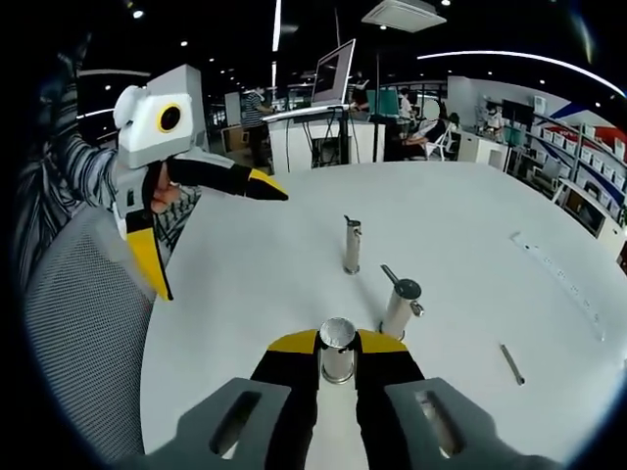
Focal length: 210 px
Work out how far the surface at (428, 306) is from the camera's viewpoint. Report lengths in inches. Around 7.3 inches
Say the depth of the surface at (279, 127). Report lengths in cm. Around 180.4 centimeters
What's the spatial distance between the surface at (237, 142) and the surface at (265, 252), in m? Around 4.337 meters
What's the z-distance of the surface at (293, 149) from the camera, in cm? Around 185.6 centimeters
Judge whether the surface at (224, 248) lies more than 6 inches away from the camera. Yes
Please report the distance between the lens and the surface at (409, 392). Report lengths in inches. Around 1.9 inches
